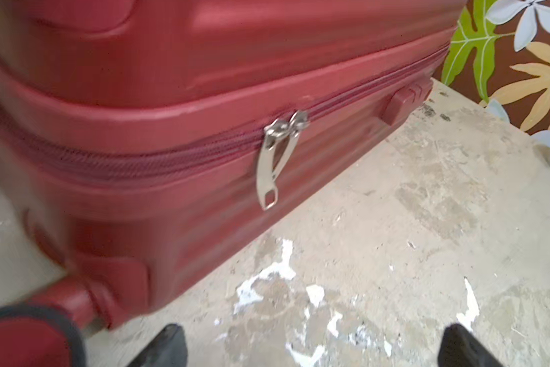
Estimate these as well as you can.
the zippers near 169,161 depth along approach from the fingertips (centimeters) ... 4.7
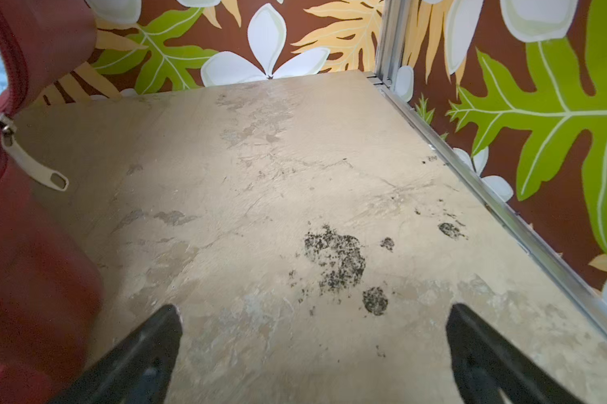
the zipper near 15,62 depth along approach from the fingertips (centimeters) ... 7.2
